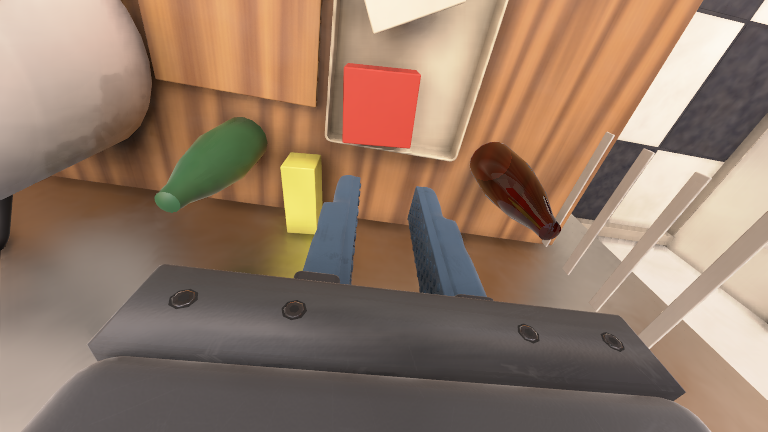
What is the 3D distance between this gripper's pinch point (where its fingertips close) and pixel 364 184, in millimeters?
357

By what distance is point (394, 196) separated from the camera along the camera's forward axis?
20.42 inches

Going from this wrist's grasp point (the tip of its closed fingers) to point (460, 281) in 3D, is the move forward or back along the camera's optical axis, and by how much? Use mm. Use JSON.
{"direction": "back", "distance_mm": 60}

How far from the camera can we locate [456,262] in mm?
100

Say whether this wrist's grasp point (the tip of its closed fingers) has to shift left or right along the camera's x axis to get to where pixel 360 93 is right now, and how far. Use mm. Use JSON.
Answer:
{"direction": "left", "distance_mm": 29}

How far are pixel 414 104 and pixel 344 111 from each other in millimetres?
86

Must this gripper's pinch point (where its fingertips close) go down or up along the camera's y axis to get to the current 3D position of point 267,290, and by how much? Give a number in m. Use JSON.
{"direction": "down", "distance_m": 0.025}

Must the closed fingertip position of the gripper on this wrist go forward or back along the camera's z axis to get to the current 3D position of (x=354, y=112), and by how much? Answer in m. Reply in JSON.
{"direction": "forward", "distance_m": 0.205}

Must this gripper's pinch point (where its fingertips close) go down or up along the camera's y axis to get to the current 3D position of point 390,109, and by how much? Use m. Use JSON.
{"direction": "up", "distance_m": 0.121}

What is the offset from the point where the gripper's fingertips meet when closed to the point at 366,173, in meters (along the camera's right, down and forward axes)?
(-0.030, -0.063, 0.341)

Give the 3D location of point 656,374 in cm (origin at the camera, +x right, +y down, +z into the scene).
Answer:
(5.7, 3.3, 6.1)

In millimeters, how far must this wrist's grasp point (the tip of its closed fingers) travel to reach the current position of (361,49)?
321

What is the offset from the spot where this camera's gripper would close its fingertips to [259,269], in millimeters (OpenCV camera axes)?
(-177, 85, 257)

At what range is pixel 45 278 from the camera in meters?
0.340

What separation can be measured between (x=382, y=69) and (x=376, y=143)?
0.285 ft

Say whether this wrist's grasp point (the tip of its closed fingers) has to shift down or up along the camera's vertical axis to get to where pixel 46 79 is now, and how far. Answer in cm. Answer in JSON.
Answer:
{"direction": "up", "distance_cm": 11.4}

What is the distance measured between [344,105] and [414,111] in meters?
0.086

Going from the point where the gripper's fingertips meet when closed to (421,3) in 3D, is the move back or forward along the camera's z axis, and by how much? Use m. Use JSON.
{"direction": "forward", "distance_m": 0.143}

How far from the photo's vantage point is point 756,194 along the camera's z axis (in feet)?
4.188

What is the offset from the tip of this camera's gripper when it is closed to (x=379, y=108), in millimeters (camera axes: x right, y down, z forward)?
(-6, -122, 203)
